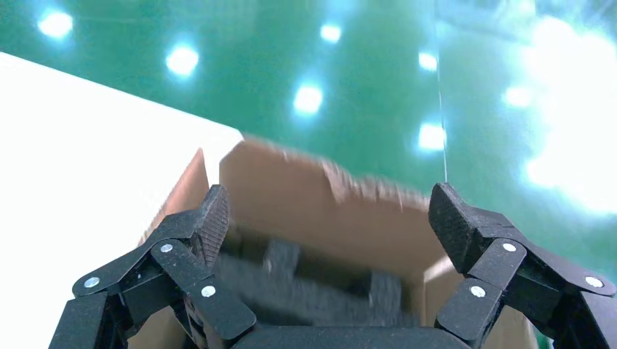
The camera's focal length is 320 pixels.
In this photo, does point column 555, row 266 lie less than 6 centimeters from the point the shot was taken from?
No

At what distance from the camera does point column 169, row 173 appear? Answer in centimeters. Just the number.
45.3

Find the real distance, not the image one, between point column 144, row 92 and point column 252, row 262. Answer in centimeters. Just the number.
33.9

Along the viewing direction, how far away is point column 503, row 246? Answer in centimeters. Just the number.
9.8

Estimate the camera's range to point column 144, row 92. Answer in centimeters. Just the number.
51.4

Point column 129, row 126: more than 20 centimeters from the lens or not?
Yes

